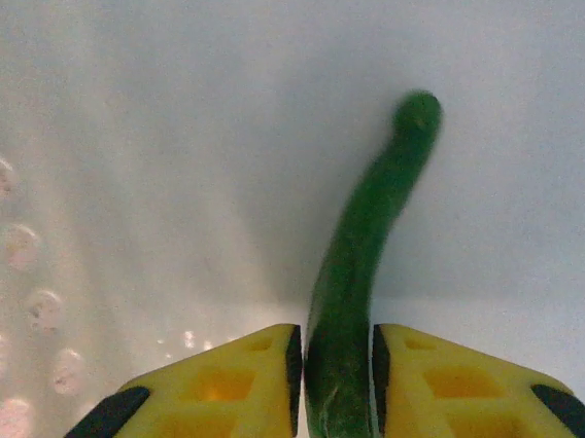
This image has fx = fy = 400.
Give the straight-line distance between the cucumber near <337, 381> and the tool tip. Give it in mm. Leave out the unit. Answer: 12
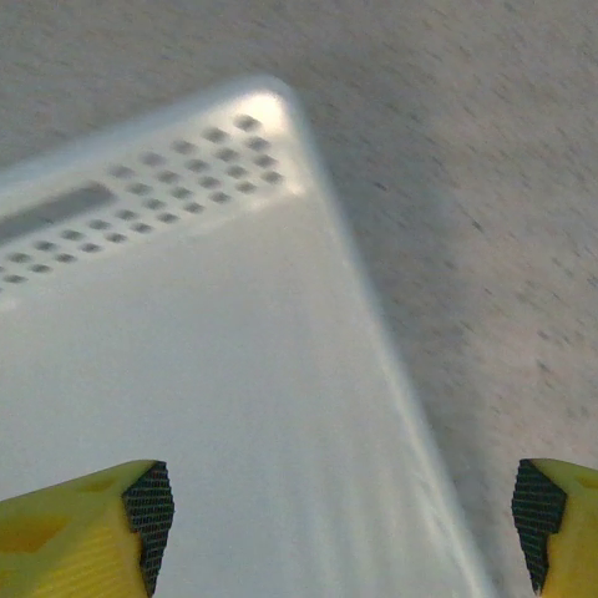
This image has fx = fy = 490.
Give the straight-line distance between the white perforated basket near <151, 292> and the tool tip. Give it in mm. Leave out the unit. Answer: 207
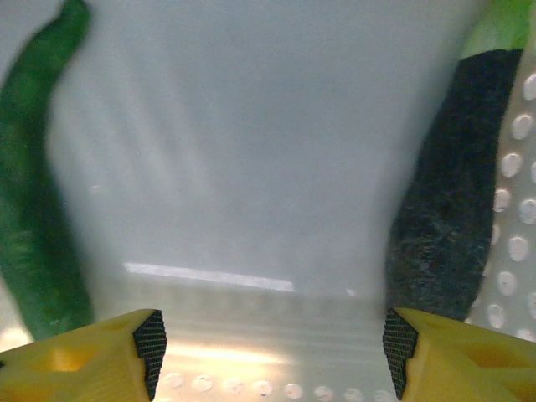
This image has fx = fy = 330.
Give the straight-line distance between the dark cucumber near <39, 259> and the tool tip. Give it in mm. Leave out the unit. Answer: 112
